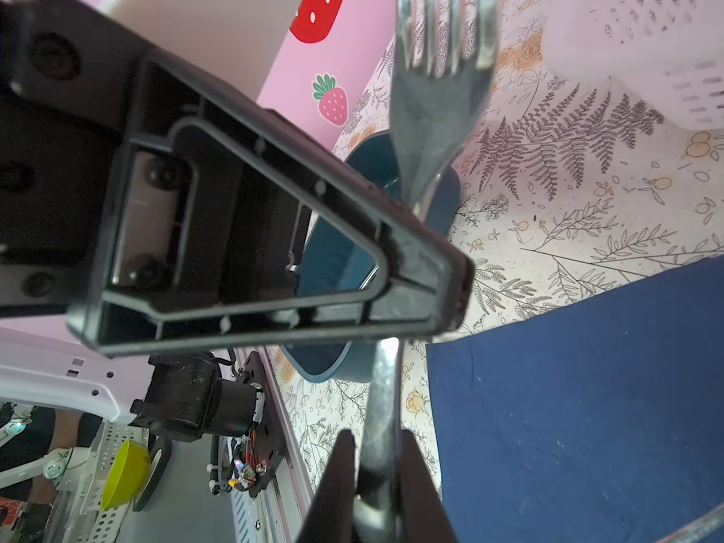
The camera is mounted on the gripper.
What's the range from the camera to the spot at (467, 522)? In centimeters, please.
Roughly 21.9 cm
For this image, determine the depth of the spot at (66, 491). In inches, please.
Roughly 33.0 in
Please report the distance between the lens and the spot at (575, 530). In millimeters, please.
Roughly 175 mm
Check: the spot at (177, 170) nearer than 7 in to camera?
Yes
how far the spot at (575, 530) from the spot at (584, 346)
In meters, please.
Roughly 0.090 m
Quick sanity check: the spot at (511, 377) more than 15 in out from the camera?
No
